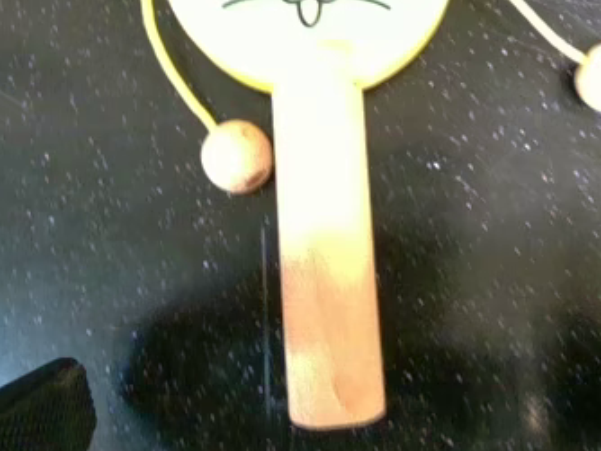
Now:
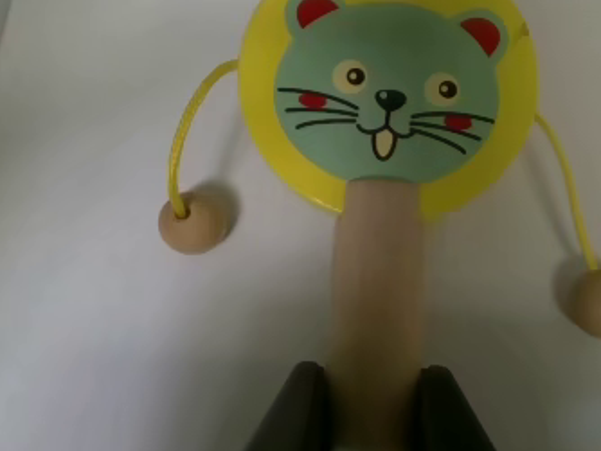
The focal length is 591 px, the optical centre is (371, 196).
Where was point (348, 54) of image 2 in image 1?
moved
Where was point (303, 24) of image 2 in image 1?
moved
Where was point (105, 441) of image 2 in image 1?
out of view
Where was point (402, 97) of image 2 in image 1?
moved
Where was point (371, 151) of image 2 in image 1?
moved
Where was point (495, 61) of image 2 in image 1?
moved
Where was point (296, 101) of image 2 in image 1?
moved
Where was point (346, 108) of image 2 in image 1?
moved
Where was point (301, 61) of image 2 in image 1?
moved
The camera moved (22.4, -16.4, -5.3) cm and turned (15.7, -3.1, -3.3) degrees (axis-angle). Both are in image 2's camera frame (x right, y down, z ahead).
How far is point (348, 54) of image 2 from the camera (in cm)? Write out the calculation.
Match in image 1: it moved, so can't triangulate
Estimated depth ≈ 10.6 cm
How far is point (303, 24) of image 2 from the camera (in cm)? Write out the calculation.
Match in image 1: it moved, so can't triangulate
Estimated depth ≈ 10.8 cm
